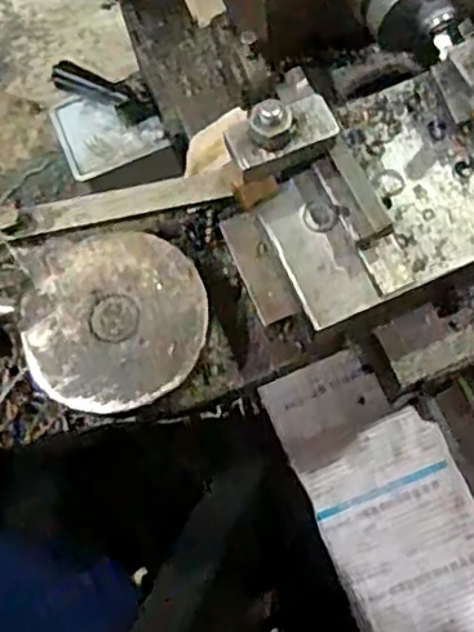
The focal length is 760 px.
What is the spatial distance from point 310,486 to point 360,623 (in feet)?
0.298

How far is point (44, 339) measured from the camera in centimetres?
42.7

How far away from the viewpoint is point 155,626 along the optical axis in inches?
19.95

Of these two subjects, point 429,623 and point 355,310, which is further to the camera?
point 429,623

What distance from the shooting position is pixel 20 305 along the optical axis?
17.19 inches

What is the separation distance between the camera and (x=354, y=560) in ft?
1.737

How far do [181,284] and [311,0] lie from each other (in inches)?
7.78

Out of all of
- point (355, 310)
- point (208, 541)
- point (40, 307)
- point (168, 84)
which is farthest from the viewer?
point (168, 84)

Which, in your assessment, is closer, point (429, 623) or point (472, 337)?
point (472, 337)

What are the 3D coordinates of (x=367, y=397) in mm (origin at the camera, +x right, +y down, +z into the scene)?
(93, 56, 545)

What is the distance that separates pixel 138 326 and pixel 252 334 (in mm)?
65

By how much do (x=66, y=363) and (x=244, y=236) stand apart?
118 millimetres

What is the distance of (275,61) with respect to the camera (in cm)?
52.2

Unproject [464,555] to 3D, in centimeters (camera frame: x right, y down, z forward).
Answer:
(14.7, 15.2, 50.5)

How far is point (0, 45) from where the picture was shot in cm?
150.4

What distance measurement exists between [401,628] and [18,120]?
1245mm

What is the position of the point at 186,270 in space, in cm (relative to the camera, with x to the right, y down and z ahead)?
(-2.7, -2.6, 42.6)

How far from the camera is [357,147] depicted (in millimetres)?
406

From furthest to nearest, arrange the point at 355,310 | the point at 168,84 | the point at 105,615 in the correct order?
1. the point at 168,84
2. the point at 105,615
3. the point at 355,310

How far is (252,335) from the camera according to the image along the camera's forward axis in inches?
17.37

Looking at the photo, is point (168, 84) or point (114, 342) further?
point (168, 84)

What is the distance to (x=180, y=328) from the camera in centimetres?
41.6

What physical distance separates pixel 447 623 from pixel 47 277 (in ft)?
1.074
